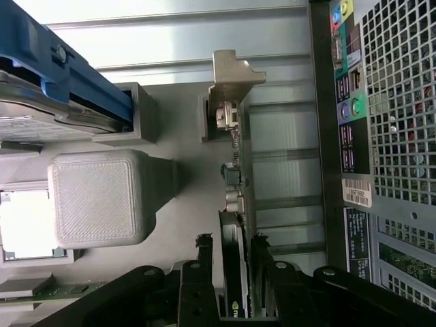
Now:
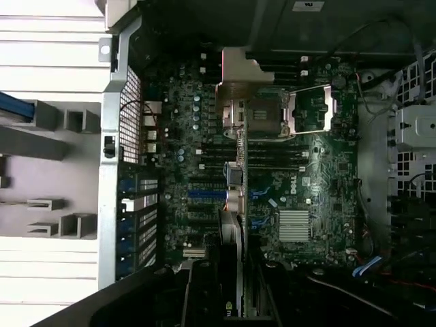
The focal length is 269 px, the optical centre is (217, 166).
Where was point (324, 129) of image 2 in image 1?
out of view
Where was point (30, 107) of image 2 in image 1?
[127, 100]
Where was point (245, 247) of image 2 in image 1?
on the gripper
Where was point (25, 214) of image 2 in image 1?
hidden
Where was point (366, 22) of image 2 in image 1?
out of view
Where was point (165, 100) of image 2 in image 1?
hidden
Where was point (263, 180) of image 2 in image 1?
out of view
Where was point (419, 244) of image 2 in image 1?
out of view
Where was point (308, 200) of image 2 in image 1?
out of view
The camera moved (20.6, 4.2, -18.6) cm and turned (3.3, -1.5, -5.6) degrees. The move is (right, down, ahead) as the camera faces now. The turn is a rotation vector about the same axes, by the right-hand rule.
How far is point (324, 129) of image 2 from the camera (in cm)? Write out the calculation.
Same point in image 1: out of view, so can't triangulate
Estimated depth ≈ 34.3 cm
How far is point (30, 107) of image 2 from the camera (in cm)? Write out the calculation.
Same point in image 1: (127, 100)
Lens distortion: small
With the camera's turn undone = (127, 100) rotated by (-3.3, 1.5, 5.6) degrees = (142, 109)
Parallax in x = 142 - 30 = 112 px
Pixels from centre = 142 - 217 = -75 px
Depth = (focal length × move right - pixels from centre × move ahead) / parallax = (269 × 20.6 - (-75) × (-18.6)) / 112 = (5541.4 - 1395) / 112 = 4146.4 / 112 = 37.0 cm
